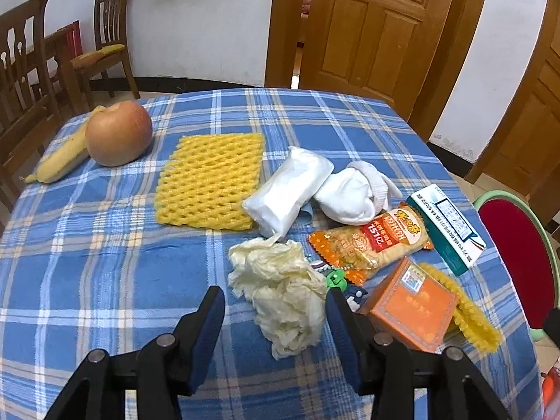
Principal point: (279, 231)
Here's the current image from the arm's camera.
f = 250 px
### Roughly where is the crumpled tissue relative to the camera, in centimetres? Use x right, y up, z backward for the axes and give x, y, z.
0.2, -3.2, -12.3

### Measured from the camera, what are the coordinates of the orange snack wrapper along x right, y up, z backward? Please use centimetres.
6.6, -0.8, -17.0

